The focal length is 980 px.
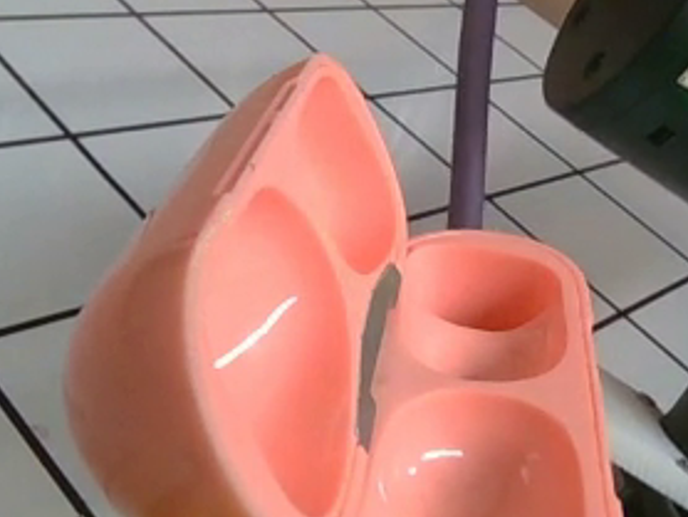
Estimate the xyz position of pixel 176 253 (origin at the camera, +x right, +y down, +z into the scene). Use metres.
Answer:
(-0.010, 0.000, 0.061)

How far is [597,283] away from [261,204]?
1.517 ft

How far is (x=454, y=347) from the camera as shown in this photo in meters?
0.091

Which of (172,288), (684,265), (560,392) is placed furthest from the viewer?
(684,265)

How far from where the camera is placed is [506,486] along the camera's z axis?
0.075 metres

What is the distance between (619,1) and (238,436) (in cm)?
15.7

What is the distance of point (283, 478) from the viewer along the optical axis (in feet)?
0.214

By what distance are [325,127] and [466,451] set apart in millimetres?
32

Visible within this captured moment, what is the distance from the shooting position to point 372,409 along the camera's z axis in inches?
3.05

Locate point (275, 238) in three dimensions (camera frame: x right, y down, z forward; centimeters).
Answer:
(-0.5, -0.1, 7.4)

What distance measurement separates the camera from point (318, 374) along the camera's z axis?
7.4cm

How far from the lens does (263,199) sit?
7.4 cm

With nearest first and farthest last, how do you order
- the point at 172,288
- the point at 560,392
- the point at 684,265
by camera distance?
the point at 172,288, the point at 560,392, the point at 684,265

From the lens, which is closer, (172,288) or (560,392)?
(172,288)

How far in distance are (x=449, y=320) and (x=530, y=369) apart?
16 mm

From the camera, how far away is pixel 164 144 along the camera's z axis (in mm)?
470

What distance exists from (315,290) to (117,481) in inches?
0.86

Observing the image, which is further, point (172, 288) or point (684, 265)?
point (684, 265)

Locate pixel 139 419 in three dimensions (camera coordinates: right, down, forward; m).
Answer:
(-0.012, 0.010, 0.059)

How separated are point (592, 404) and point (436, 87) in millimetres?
571

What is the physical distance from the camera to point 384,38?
2.189ft

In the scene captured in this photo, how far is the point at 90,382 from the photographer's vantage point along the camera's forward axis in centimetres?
6.2
